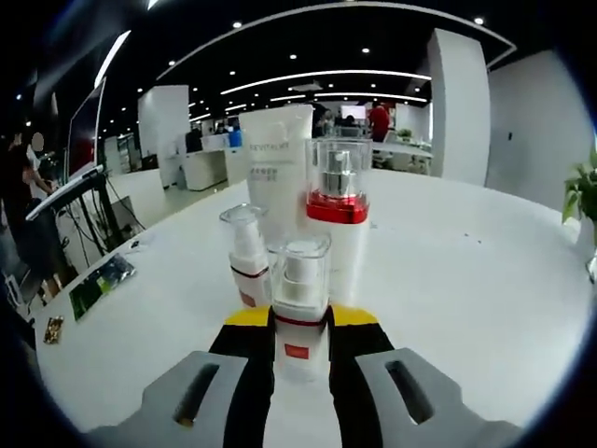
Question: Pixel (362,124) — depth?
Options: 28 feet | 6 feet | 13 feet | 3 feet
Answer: 13 feet

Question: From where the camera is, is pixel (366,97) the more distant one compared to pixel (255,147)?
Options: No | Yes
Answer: Yes

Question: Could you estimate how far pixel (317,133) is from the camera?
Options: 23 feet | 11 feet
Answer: 11 feet

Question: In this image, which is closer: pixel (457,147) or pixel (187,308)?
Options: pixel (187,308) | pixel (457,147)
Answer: pixel (187,308)

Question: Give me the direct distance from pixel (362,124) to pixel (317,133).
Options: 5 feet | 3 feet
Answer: 5 feet

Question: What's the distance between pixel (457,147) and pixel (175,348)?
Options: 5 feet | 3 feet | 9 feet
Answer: 9 feet

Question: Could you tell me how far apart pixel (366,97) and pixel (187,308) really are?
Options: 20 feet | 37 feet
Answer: 20 feet

